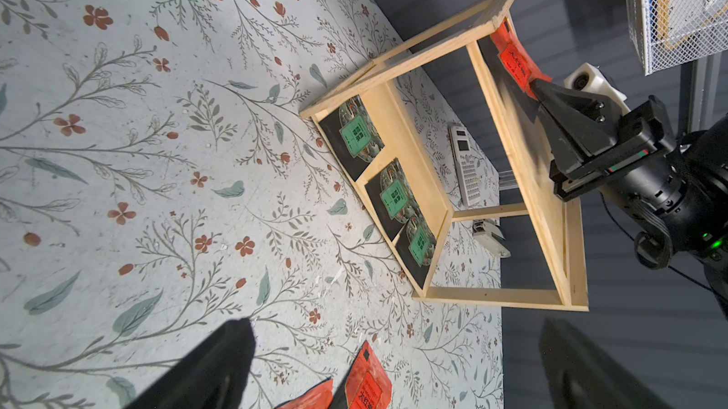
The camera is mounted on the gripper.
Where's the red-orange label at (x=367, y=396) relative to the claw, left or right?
left
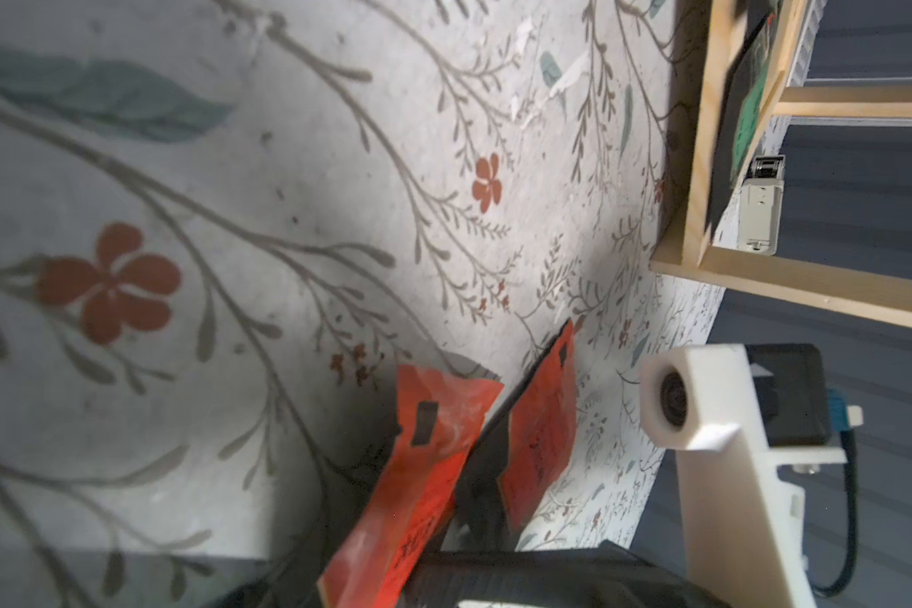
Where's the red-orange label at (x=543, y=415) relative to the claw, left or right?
right
